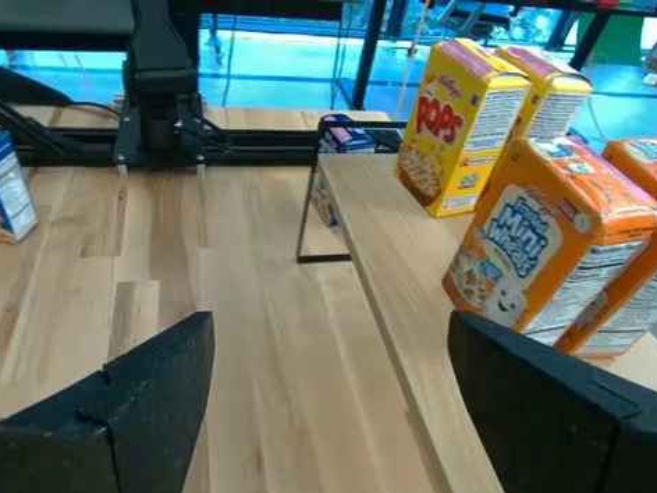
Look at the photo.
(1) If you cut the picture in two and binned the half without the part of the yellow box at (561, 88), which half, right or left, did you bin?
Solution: left
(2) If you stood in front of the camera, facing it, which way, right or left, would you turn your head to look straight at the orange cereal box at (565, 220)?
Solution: left
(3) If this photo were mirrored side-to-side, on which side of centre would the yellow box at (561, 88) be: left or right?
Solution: left
